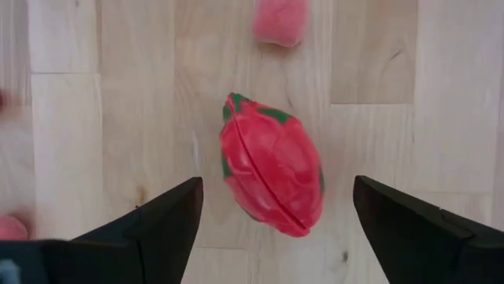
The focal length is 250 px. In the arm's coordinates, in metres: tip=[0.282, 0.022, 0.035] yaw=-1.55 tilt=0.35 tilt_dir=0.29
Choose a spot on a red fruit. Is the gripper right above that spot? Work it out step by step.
Red fruit: at (273, 177)
Where the gripper would land: (278, 186)
Offset right in the picture ≈ -0.002 m
Offset up in the picture ≈ 0.003 m
Picture right, in the arm's axes = (cos(yaw), sin(yaw)) = (cos(-1.55), sin(-1.55)) = (0.021, -1.000)
Picture up, in the arm's axes = (-sin(yaw), cos(yaw)) = (1.000, 0.021)
Move = offset right × picture right + offset up × picture up = -0.002 × (0.021, -1.000) + 0.003 × (1.000, 0.021) = (0.003, 0.002) m
Target = tip + move = (0.282, 0.022) + (0.003, 0.002) = (0.285, 0.024) m
Distance to move = √(0.003² + 0.002²) = 0.004 m
Lined up (within 0.02 m)? 0.004 < 0.02, so yes
